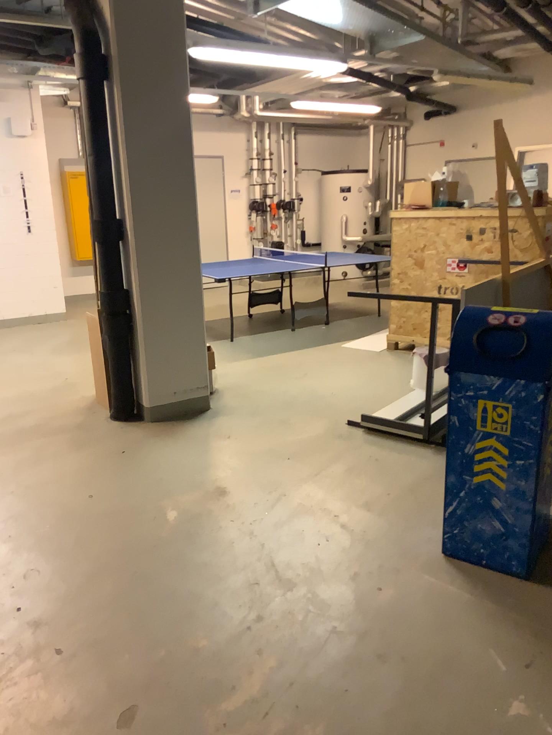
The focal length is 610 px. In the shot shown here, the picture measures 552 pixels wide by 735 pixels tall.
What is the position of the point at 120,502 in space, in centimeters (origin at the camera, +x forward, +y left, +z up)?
(319, 81, -75)

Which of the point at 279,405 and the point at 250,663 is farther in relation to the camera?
the point at 279,405

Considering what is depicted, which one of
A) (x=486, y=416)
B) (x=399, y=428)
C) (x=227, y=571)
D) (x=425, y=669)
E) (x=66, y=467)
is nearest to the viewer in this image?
(x=425, y=669)

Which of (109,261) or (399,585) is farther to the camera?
(109,261)

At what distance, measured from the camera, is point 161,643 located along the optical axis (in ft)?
7.16

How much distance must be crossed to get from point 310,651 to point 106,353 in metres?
2.77

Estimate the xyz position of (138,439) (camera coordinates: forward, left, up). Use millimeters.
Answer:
(4008, 898, -525)

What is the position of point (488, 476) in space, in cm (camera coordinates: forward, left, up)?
(247, -87, -48)

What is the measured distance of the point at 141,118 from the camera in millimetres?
3928

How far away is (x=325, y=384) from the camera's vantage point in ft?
16.3

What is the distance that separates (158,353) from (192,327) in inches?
12.4

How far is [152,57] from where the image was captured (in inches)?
151

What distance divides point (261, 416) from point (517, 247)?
2050mm

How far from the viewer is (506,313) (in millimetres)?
2434

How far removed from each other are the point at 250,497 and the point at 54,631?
122cm

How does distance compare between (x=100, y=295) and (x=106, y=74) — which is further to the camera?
(x=100, y=295)

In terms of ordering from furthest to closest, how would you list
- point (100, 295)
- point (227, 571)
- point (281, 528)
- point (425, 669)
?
point (100, 295) → point (281, 528) → point (227, 571) → point (425, 669)

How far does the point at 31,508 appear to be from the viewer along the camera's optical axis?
10.5 feet

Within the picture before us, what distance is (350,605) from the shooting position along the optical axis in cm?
235

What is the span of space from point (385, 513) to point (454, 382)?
87 cm

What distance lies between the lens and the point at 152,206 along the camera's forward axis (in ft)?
13.3

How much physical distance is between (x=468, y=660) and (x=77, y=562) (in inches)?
64.8

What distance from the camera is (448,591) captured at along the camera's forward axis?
241cm
